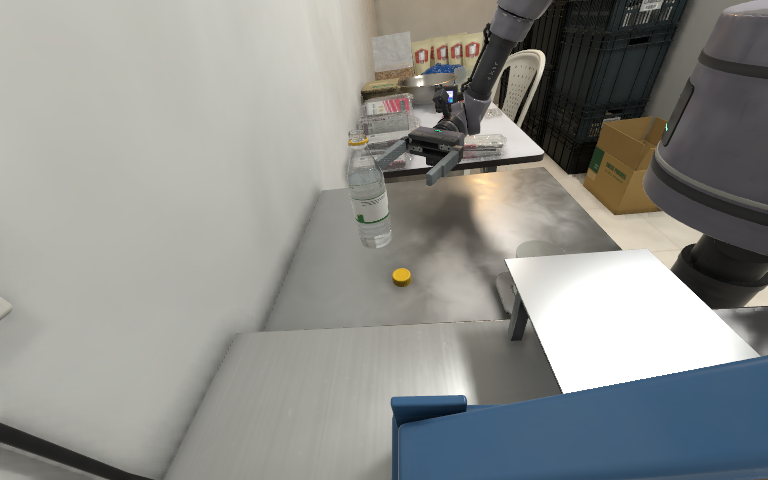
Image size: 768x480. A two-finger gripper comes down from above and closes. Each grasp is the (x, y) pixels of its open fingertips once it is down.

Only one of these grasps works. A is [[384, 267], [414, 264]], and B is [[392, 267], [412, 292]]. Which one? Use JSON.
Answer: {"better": "B", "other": "misses"}

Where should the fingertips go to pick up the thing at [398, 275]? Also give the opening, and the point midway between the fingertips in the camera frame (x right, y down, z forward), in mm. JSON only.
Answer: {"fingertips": [[385, 281], [417, 277]], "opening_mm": 53, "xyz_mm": [29, 66, 469]}

